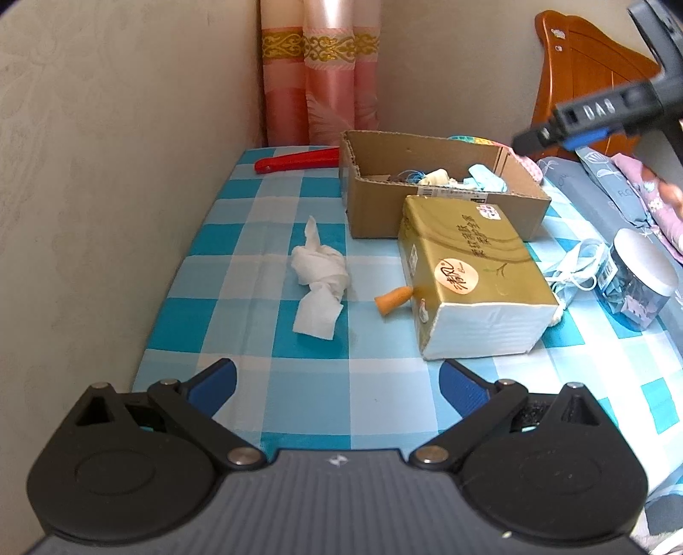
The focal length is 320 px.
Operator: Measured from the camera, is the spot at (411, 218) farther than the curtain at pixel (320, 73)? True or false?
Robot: false
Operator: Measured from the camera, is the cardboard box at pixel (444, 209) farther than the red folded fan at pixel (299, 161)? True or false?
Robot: false
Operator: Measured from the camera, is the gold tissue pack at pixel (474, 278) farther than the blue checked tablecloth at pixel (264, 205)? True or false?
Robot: false
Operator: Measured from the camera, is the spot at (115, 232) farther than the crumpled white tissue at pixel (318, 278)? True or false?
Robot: false
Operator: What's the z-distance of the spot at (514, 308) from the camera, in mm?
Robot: 181 mm, roughly.
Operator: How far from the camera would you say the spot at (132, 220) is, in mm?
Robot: It's 202 mm away.
